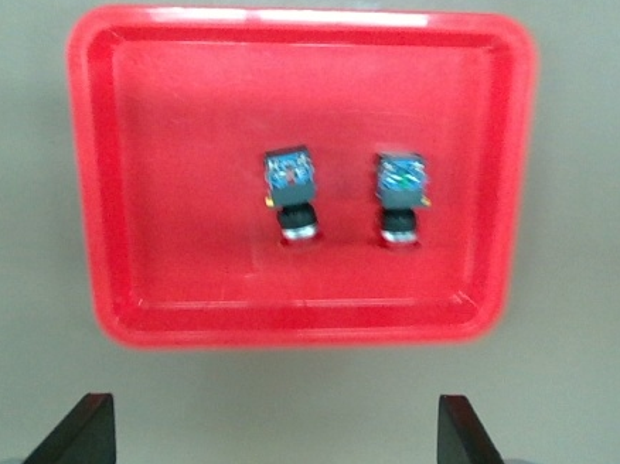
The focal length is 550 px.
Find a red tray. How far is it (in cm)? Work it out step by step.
Position in the image: (184, 94)
Edge pixels: (81, 176), (521, 176)
Apparent span = 521 - 81 = 440 px
Physical span ≈ 32.7 cm
Distance = focal length · physical span / apparent span = 550 · 32.7 / 440 = 40.9 cm
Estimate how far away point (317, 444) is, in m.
0.510
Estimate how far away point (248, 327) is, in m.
0.449
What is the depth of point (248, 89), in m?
0.409
